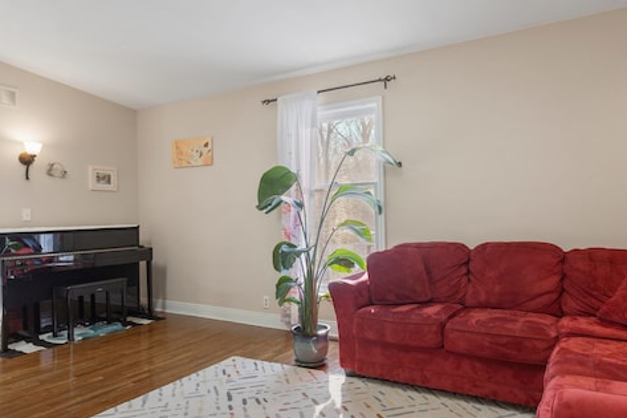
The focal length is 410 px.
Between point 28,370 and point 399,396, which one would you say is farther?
point 28,370

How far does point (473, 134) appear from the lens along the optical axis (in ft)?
11.1

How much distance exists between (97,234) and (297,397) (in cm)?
319

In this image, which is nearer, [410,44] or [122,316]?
[410,44]

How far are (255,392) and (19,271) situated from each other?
2.55 meters

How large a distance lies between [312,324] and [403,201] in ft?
4.38

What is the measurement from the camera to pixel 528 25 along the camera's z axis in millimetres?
3153

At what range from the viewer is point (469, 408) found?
2401 millimetres

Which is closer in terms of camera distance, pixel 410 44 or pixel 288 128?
pixel 410 44

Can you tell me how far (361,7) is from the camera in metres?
3.02

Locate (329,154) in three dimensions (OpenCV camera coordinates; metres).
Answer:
(0.16, -0.54, 4.12)

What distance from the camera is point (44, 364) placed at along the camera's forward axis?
11.1 feet

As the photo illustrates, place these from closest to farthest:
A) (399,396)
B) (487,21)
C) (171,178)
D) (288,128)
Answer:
(399,396) → (487,21) → (288,128) → (171,178)

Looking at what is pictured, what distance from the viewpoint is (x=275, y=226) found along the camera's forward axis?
438 cm

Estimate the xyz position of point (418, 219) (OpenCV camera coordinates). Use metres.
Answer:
(0.92, 0.09, 3.59)

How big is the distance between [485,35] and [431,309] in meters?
2.21

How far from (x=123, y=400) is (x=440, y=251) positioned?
2432mm

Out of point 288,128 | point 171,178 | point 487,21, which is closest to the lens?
point 487,21

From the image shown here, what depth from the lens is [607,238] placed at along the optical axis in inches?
114

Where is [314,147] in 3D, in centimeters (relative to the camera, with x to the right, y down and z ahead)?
(2, -58, 400)

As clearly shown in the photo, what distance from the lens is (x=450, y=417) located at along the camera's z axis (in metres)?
2.30

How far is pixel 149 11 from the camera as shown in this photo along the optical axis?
3278 millimetres

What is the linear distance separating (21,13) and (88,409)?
3057mm
